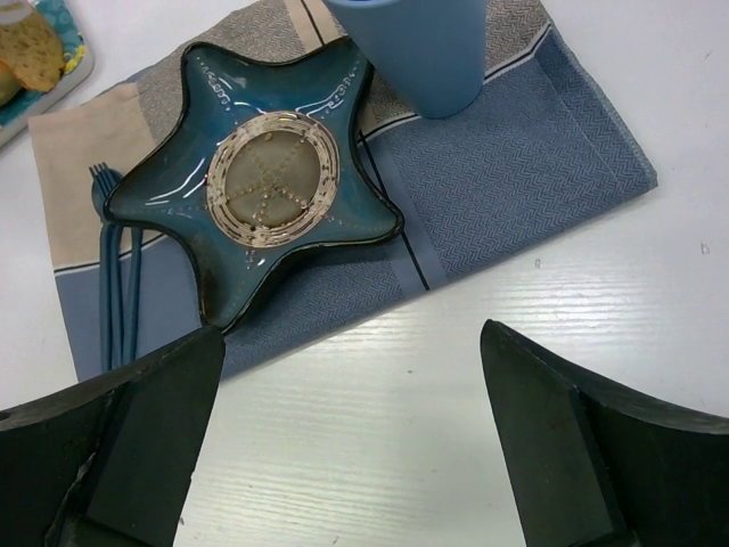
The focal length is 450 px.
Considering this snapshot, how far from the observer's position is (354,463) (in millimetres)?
280

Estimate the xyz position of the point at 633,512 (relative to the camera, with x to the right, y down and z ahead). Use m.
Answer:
(0.038, 0.033, 0.063)

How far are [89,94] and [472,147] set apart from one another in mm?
348

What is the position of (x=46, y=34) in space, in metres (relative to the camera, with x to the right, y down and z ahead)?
(-0.288, -0.217, 0.400)

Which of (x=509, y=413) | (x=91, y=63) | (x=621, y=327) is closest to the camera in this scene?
(x=509, y=413)

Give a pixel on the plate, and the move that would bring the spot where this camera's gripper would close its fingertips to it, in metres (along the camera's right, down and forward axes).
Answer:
(216, 68), offset (-0.105, -0.172, 0.180)

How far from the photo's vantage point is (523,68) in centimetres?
29.1

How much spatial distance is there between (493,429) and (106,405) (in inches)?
8.89

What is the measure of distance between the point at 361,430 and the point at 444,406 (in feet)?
0.179

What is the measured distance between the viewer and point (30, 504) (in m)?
0.068

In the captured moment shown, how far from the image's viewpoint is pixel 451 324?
0.922 feet

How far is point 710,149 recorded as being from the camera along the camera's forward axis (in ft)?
0.865

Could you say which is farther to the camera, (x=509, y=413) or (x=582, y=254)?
(x=582, y=254)

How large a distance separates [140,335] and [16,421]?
28.1 centimetres

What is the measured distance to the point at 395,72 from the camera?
0.822ft

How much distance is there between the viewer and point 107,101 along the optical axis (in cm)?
37.7

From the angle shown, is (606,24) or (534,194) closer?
(534,194)

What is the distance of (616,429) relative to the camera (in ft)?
0.214
